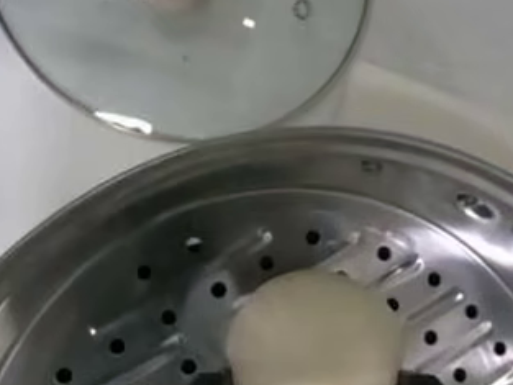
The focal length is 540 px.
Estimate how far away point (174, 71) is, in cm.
39.1
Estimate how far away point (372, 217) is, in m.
0.25
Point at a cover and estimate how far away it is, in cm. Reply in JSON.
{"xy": [176, 51], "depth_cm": 39.2}
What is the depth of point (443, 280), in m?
0.25
